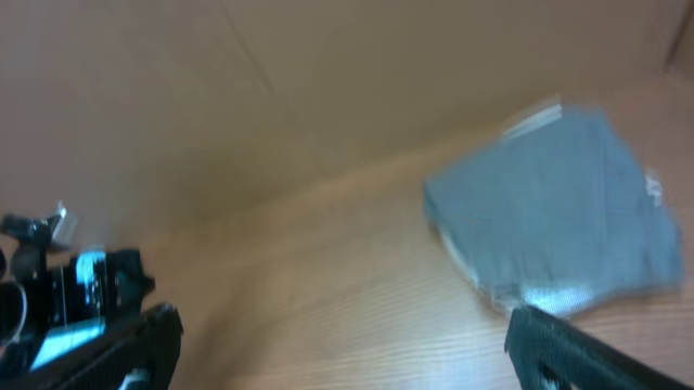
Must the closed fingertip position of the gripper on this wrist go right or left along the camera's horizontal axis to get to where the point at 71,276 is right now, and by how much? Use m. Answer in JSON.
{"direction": "left", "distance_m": 0.274}

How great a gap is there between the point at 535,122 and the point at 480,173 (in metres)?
0.112

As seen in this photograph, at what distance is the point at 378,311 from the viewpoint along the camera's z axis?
0.575 m

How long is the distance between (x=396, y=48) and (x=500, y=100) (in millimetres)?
262

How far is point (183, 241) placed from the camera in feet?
2.712

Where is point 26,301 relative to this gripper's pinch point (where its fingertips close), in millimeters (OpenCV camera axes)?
(-294, 66, 228)

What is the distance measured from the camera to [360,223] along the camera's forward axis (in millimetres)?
676

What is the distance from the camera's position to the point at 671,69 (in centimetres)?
60.6

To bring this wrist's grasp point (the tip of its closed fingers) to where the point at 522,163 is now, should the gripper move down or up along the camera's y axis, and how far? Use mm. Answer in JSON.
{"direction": "up", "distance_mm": 79}

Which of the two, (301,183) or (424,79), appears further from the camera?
(301,183)

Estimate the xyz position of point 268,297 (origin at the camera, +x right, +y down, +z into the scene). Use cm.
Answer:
(-14.3, 19.6, 66.3)

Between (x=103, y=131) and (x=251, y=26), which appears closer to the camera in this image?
(x=251, y=26)

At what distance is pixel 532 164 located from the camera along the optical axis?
0.499m

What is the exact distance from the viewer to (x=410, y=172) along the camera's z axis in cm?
69.7

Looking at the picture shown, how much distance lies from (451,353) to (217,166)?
55.3 centimetres

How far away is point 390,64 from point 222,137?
13.16 inches

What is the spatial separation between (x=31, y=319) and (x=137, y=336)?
0.360 meters

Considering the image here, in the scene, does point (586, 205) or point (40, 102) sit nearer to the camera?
point (586, 205)

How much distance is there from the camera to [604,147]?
0.461 meters

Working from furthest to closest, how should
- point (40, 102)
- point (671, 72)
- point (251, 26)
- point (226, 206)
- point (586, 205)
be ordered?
point (226, 206)
point (671, 72)
point (40, 102)
point (251, 26)
point (586, 205)

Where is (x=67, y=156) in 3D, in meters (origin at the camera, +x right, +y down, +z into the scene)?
(-0.507, -0.068, 0.639)

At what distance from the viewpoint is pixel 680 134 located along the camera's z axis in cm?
54.5

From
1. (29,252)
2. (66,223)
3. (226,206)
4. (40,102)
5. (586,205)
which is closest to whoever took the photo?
(29,252)

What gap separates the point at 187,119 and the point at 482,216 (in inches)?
20.07

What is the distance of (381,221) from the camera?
0.662 metres

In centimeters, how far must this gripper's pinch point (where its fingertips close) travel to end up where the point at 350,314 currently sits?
52.1

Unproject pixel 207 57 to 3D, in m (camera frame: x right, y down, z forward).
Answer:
(-0.204, -0.203, 0.523)
